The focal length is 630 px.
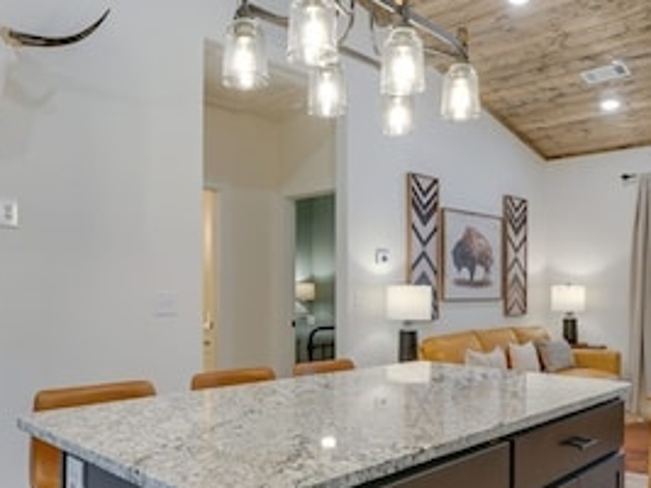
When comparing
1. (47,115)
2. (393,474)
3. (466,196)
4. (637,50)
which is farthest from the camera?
(466,196)

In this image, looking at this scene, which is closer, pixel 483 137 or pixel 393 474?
pixel 393 474

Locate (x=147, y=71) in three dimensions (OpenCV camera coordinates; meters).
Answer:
(-0.97, -0.91, 3.58)

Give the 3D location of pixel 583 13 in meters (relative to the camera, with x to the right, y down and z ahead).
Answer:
(1.83, -1.59, 4.62)

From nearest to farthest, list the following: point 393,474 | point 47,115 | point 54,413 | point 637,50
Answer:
point 393,474, point 54,413, point 47,115, point 637,50

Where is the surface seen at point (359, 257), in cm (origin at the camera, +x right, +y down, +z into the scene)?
(27, 13, 495)

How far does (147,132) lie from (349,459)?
2.77 meters

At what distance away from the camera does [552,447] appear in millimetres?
1754

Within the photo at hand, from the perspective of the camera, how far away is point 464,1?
4660mm

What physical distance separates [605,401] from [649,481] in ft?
6.79

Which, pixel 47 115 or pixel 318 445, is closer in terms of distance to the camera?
pixel 318 445

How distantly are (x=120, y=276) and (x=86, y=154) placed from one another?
647mm

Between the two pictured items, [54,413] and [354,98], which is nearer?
[54,413]

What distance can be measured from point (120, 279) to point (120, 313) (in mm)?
182

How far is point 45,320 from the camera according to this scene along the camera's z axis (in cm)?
313

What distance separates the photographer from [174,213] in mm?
3630

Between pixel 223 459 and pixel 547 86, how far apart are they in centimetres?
531

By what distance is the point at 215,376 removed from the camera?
2.41m

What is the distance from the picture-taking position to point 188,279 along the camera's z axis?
12.0 feet

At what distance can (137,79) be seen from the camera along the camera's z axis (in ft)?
11.6

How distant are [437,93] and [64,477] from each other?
5075mm

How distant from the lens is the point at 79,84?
3.32 metres

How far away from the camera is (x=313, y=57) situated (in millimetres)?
1854
